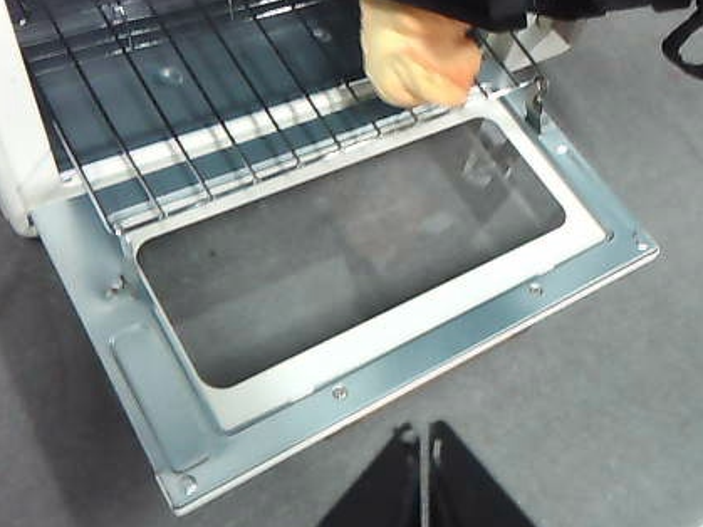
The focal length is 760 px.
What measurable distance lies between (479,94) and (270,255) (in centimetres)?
17.7

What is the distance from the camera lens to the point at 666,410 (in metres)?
0.414

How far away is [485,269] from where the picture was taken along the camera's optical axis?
16.23 inches

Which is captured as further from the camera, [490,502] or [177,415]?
[177,415]

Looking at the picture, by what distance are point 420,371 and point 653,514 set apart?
5.77 inches

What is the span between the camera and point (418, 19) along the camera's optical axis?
13.54 inches

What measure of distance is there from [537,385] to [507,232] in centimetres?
9.9

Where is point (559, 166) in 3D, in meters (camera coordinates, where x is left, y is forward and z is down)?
(-0.133, 0.477, -0.062)

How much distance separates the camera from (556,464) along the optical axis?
1.281ft

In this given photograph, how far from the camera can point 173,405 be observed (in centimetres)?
34.1

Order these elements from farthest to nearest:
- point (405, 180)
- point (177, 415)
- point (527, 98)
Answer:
point (527, 98)
point (405, 180)
point (177, 415)

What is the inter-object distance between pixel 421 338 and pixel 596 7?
17.4 centimetres

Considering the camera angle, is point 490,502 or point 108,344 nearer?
point 490,502

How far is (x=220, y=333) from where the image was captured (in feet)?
1.322

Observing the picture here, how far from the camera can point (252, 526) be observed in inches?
14.06

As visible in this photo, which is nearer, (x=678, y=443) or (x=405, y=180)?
(x=678, y=443)

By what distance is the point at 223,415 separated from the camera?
1.122 ft

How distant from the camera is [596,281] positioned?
41.4cm

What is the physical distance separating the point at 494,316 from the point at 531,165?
136mm

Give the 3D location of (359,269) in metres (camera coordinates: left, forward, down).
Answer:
(-0.005, 0.433, 0.003)

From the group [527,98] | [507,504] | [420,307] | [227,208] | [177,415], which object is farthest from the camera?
[527,98]

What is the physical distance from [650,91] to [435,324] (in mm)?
285

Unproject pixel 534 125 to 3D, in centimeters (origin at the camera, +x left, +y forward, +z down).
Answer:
(-12.1, 49.5, -9.2)
